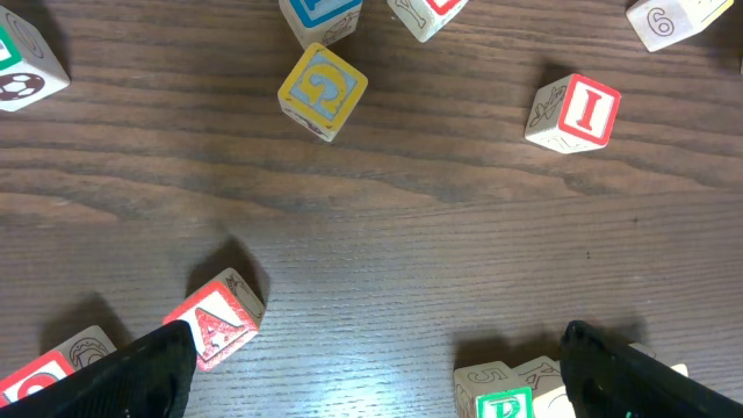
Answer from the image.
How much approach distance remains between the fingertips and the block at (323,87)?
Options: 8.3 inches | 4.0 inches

4.0 inches

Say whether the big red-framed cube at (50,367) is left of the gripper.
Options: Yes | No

Yes

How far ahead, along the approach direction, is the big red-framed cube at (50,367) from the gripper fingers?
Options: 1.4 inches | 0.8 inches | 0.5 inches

1.4 inches

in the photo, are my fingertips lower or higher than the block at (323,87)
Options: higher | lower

lower

